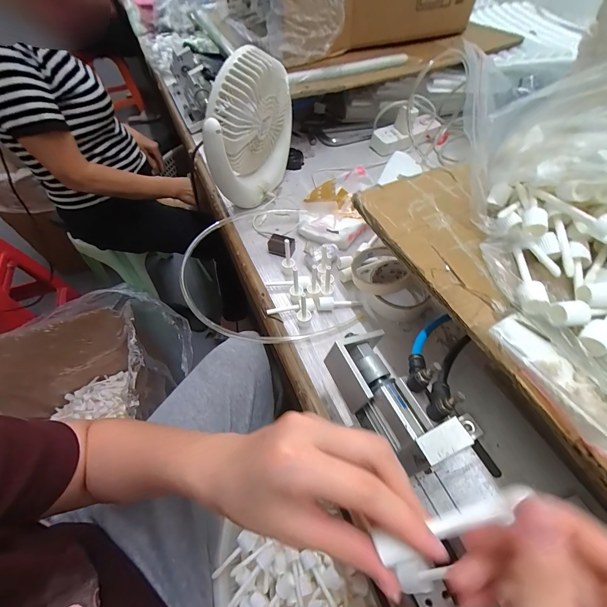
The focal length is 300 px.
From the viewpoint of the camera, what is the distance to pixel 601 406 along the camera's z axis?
18.6 centimetres

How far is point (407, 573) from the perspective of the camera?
0.235 meters

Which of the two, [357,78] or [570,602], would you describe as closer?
[570,602]

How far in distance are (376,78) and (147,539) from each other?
2.769 feet

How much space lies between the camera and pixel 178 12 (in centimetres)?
106.2

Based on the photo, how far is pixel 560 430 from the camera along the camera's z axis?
193 mm

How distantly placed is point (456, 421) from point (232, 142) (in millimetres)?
435

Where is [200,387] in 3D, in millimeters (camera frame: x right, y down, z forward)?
(-141, 115, 411)

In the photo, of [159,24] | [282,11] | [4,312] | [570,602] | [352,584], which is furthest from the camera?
[159,24]

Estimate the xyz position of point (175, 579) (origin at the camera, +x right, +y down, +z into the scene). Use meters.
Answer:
(-0.145, 0.314, 0.342)

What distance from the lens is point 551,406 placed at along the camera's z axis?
0.196m

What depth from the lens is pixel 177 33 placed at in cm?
112.4

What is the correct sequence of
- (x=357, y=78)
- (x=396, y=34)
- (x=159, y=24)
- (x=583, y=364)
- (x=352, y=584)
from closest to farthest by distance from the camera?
(x=583, y=364) → (x=352, y=584) → (x=357, y=78) → (x=396, y=34) → (x=159, y=24)

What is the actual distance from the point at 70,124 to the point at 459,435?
2.877 feet

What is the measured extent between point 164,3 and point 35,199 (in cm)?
82.1

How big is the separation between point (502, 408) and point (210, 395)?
0.340 m

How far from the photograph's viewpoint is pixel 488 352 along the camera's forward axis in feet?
0.752

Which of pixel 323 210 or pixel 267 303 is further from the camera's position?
pixel 323 210

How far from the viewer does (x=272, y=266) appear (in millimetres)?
488

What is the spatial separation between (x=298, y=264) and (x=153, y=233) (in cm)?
55.4

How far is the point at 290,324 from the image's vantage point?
0.416 metres

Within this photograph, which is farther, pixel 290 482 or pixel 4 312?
pixel 4 312

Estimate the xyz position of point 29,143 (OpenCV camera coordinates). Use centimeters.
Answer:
(-52.6, -30.7, 57.7)
